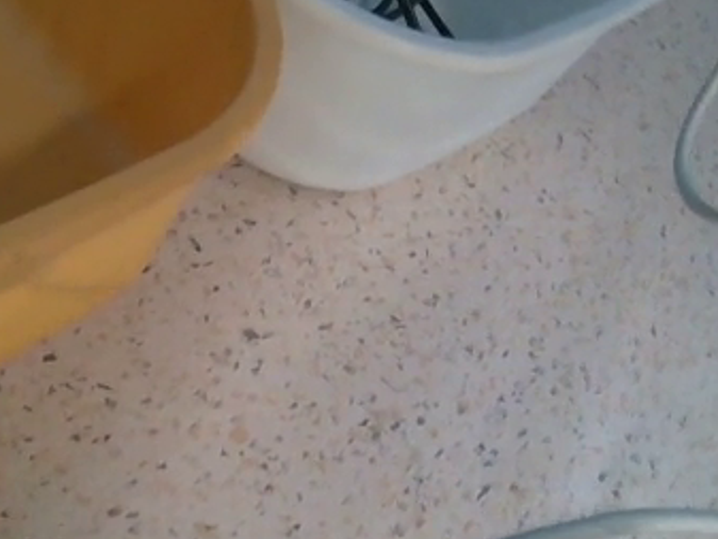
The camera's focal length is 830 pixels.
Query: Check whether the surface at (62, 322) lies at a greater depth than the surface at (699, 356). (yes/no)
Result: No.
Query: Could you work out the distance between the surface at (699, 356) and the surface at (82, 516)? Measure in cm. Answer in a sentence.
Result: I'd say 19.3 cm.
Query: Is the surface at (82, 516) nearer to the camera than the surface at (175, 118), or the other way round? Answer in a sentence.
Result: The nearer one is the surface at (82, 516).
Query: please estimate depth for the surface at (629, 267)
Measure in cm. Answer in a sentence.
Result: I'd estimate 27.6 cm.
Query: what is distance of the surface at (9, 175) to the camera
Measure in cm. Answer in a sentence.
Result: The camera is 19.2 cm from the surface at (9, 175).
Query: What is the depth value of the surface at (667, 156)? Measure in cm. Answer in a sentence.
Result: The surface at (667, 156) sits about 32.2 cm away.
